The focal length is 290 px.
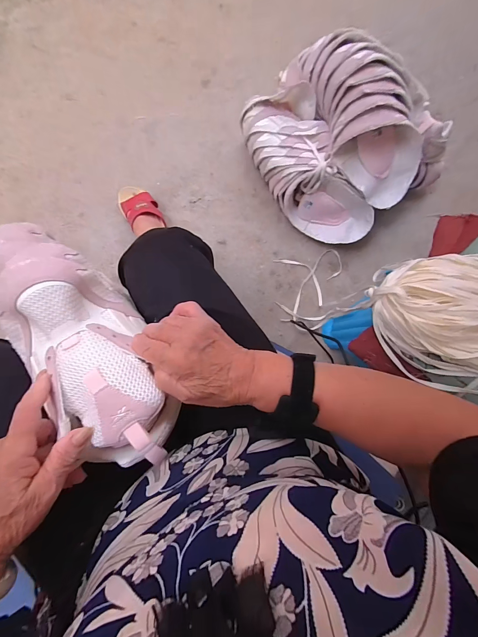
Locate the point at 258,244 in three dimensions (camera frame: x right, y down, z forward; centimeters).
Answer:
(5.1, -19.6, 77.7)

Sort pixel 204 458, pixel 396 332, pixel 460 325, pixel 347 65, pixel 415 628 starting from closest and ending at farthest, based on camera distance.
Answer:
pixel 415 628 → pixel 204 458 → pixel 460 325 → pixel 396 332 → pixel 347 65

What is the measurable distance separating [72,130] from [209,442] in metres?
0.898

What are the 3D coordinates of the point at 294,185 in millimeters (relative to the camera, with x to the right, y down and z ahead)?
(133, -319, 703)

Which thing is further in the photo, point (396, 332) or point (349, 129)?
point (349, 129)

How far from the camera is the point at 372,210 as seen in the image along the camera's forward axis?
704 millimetres

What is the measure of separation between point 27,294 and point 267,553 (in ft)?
0.921

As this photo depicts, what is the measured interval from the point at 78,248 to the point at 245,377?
2.242 feet

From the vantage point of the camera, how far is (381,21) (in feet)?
2.997

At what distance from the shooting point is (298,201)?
757 millimetres

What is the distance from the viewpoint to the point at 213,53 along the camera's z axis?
86.4 centimetres

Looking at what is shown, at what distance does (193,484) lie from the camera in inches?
10.99

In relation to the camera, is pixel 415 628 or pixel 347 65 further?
pixel 347 65

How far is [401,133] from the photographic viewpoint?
0.635 metres

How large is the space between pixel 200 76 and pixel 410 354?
91.9 centimetres

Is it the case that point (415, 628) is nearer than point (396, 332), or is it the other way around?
point (415, 628)

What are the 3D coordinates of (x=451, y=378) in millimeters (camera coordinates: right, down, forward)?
(333, 95, 460)

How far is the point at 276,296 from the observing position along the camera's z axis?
2.570 ft

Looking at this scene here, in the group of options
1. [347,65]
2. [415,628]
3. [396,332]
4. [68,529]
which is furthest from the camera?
[347,65]

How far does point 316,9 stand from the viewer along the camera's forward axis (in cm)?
90.2

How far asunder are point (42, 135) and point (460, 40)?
48.75 inches

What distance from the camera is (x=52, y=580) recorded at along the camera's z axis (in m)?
0.349

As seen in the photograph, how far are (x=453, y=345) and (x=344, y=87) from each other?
0.539 metres
